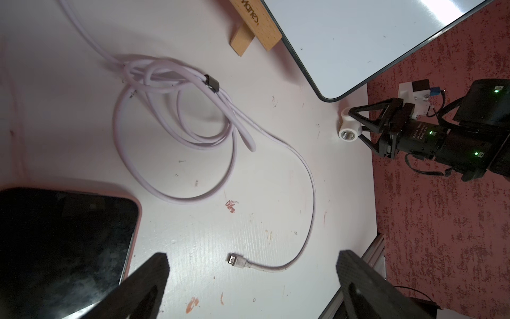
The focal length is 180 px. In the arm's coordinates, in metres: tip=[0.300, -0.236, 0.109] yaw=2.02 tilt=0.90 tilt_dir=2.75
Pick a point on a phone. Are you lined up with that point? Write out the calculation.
Phone: at (68, 234)
Where the gripper would land if it went straight down: (180, 222)
Error right in the image: about -0.074 m
Error up in the image: about 0.007 m, after correcting for the viewing angle (in raw pixels, the point is below the landing spot)
Image right, in the arm's axes = (cos(yaw), sin(yaw)) = (cos(2.02), sin(2.02)) = (-0.434, 0.901)
Image up, in the arm's axes = (-sin(yaw), cos(yaw)) = (-0.901, -0.434)
Move = error right * image right + error up * image up = -0.074 * (-0.434, 0.901) + 0.007 * (-0.901, -0.434) = (0.026, -0.070) m
Goal = tip + move = (0.300, -0.236) + (0.026, -0.070) = (0.326, -0.306) m
Distance to move = sqrt(0.026^2 + (-0.070)^2) = 0.075 m
Lined up (within 0.02 m)? 0.075 >= 0.02, so no
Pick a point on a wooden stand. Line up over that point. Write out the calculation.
Wooden stand: at (259, 25)
Where the gripper would land if it went straight down: (180, 222)
Error right in the image: about 0.049 m
Error up in the image: about 0.178 m
Image right, in the arm's axes = (cos(yaw), sin(yaw)) = (cos(2.02), sin(2.02)) = (-0.434, 0.901)
Image up, in the arm's axes = (-sin(yaw), cos(yaw)) = (-0.901, -0.434)
Move = error right * image right + error up * image up = 0.049 * (-0.434, 0.901) + 0.178 * (-0.901, -0.434) = (-0.182, -0.033) m
Goal = tip + move = (0.300, -0.236) + (-0.182, -0.033) = (0.118, -0.269) m
Distance to move = sqrt((-0.182)^2 + (-0.033)^2) = 0.185 m
Already lined up (within 0.02 m)? 0.185 >= 0.02, so no
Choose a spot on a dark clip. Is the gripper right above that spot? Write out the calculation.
Dark clip: at (213, 84)
Where the gripper would land if it went straight down: (180, 222)
Error right in the image: about 0.018 m
Error up in the image: about 0.123 m
Image right, in the arm's axes = (cos(yaw), sin(yaw)) = (cos(2.02), sin(2.02)) = (-0.434, 0.901)
Image up, in the arm's axes = (-sin(yaw), cos(yaw)) = (-0.901, -0.434)
Move = error right * image right + error up * image up = 0.018 * (-0.434, 0.901) + 0.123 * (-0.901, -0.434) = (-0.119, -0.037) m
Goal = tip + move = (0.300, -0.236) + (-0.119, -0.037) = (0.181, -0.273) m
Distance to move = sqrt((-0.119)^2 + (-0.037)^2) = 0.125 m
Lined up (within 0.02 m)? 0.125 >= 0.02, so no
